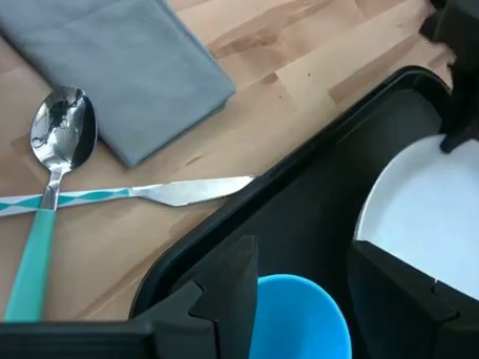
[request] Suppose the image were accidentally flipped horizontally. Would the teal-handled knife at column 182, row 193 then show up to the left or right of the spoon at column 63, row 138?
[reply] left
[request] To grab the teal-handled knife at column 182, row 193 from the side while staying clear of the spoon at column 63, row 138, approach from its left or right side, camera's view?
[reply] right
